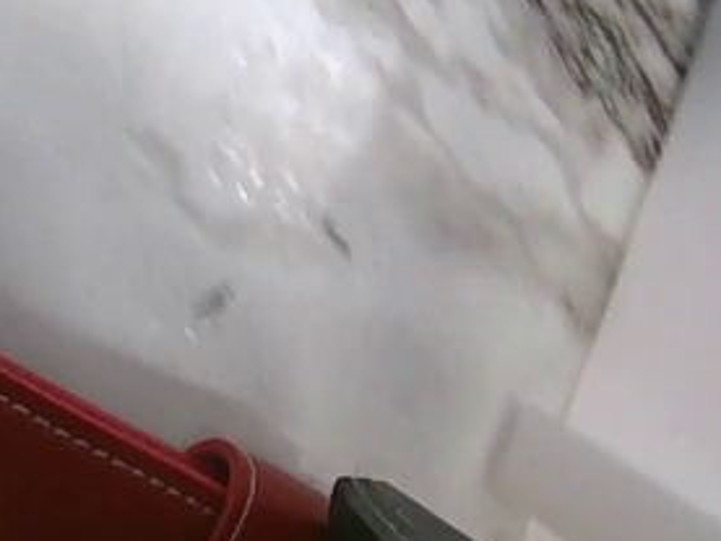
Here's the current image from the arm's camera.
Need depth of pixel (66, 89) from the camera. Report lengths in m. Somewhere near 0.14 m.
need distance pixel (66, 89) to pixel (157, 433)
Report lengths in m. That's roughly 0.05 m.
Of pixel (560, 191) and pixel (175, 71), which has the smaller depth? Pixel (175, 71), it seems.
